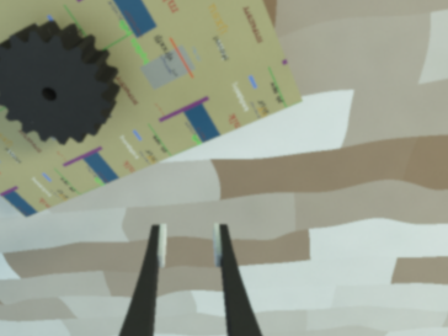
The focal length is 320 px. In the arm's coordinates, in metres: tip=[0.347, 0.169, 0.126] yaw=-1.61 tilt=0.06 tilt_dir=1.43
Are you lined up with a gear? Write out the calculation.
Gear: pixel (58, 72)
Where the gripper would land: (194, 163)
Error right in the image ≈ -0.051 m
Error up in the image ≈ 0.063 m
Image right, in the arm's axes = (cos(yaw), sin(yaw)) = (cos(-1.61), sin(-1.61)) = (-0.039, -0.999)
Image up, in the arm's axes = (-sin(yaw), cos(yaw)) = (0.999, -0.039)
Move = error right · image right + error up · image up = -0.051 · (-0.039, -0.999) + 0.063 · (0.999, -0.039) = (0.065, 0.048) m
New position = tip + move = (0.347, 0.169) + (0.065, 0.048) = (0.412, 0.217) m
Distance to move = √(0.065² + 0.048²) = 0.081 m
Lined up (within 0.02 m)? 0.081 ≥ 0.02, so no
